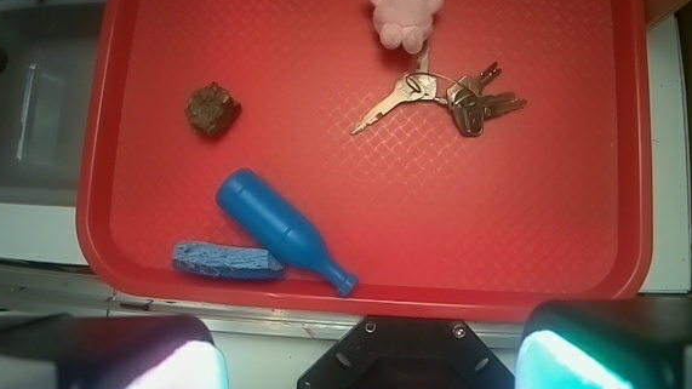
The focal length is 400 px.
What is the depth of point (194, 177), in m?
0.301
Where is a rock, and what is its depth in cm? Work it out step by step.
Position in the image: (211, 110)
Endpoints: (193, 92), (228, 127)
Size in the image = √((228 - 193)² + (127 - 92)²) = 49 px
Real size ≈ 3.4 cm
Depth = focal length × real size / size in the image = 400 × 3.4 / 49 = 27.8 cm
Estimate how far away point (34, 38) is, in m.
0.319
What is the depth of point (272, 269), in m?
0.275
